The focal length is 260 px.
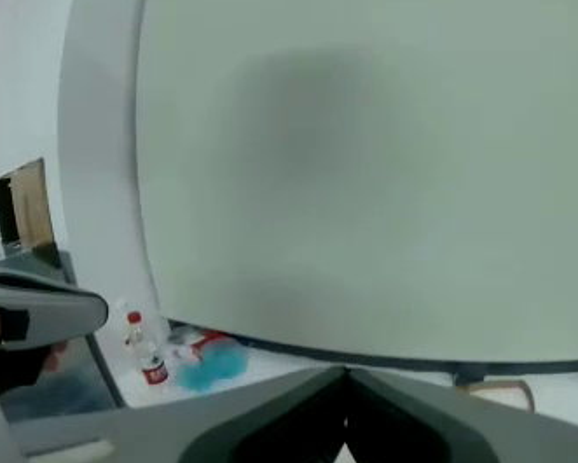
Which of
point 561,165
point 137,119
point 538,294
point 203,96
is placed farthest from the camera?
point 137,119

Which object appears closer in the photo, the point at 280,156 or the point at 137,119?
the point at 280,156

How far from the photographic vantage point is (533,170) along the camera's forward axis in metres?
0.34

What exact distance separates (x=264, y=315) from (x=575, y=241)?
71.4 centimetres

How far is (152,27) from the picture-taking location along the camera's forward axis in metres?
0.60

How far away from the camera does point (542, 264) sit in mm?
363

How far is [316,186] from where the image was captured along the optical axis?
0.52 meters

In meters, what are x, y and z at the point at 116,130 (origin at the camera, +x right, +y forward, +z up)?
(-0.477, 0.658, 0.270)

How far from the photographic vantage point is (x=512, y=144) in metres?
0.35

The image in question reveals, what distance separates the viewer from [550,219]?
13.43 inches

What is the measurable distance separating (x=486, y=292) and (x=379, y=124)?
394 mm

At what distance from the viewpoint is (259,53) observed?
0.50 m

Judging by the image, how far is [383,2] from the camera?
15.05 inches

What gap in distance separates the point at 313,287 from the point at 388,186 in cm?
27.1

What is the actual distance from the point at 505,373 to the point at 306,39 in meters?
0.93

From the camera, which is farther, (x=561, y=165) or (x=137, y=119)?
(x=137, y=119)

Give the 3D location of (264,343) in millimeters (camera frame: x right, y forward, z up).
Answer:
(-83, 777, -340)

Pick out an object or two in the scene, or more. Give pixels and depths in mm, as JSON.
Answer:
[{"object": "plain pale wall", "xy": [449, 98], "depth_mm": 380}]
